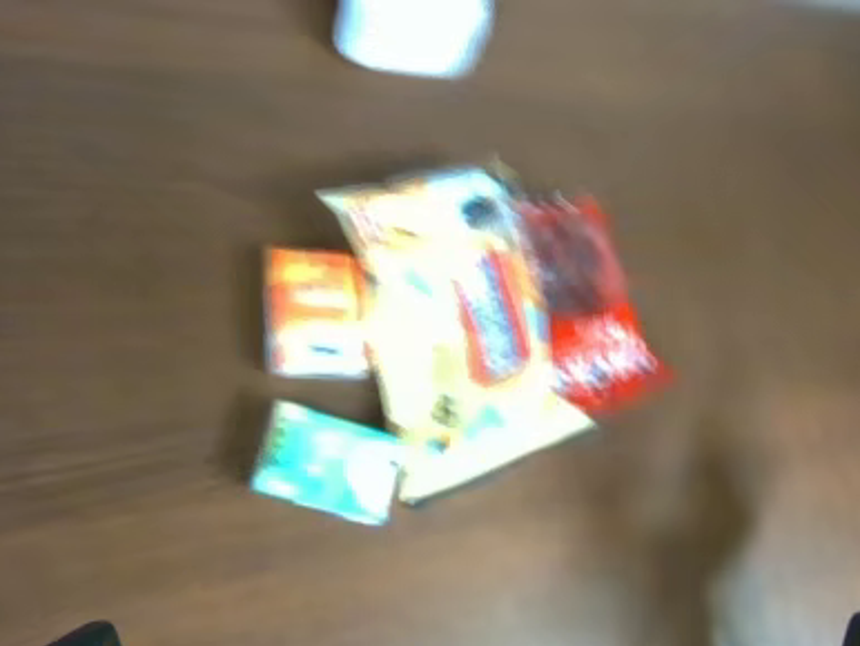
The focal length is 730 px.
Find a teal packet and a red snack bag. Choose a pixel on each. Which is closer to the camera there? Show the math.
Teal packet: at (330, 459), depth ≈ 41.7 cm
Red snack bag: at (611, 368), depth ≈ 51.3 cm
Compare the depths: 41.7 < 51.3
Closer to the camera: teal packet
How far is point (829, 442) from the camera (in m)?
0.631
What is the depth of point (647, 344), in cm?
57.1
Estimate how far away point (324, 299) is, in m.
0.436
